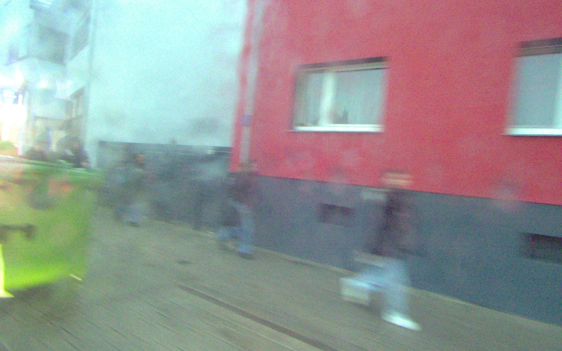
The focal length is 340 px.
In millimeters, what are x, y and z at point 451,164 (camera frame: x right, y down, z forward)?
(2473, -151, 4822)

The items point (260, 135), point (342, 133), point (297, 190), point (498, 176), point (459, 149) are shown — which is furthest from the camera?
point (260, 135)

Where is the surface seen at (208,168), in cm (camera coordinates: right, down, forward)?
(-163, -15, 778)

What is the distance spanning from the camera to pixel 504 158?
445cm

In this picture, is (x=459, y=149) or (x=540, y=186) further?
(x=459, y=149)

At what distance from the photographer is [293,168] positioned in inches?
250

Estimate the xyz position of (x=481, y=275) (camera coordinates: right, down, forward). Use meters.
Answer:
(2.72, 1.30, 4.46)

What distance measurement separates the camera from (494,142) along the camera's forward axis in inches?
178

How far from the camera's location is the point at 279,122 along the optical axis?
662 cm

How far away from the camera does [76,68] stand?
41.8 ft

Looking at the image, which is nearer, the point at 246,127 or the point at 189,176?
the point at 246,127

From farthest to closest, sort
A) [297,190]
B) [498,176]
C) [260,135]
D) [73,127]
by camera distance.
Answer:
[73,127]
[260,135]
[297,190]
[498,176]

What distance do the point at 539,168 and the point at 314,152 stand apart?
131 inches

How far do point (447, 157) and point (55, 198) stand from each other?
4806 millimetres

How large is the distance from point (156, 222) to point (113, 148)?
11.1ft

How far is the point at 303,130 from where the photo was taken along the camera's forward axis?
21.4 ft

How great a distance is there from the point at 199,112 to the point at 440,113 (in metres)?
9.81

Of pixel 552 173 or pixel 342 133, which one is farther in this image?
pixel 342 133

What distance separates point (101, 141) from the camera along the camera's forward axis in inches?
425

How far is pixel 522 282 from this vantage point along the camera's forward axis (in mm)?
4205

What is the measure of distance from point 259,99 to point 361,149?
95.7 inches

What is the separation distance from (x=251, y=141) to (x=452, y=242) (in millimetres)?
4070

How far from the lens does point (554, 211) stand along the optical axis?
13.5 ft
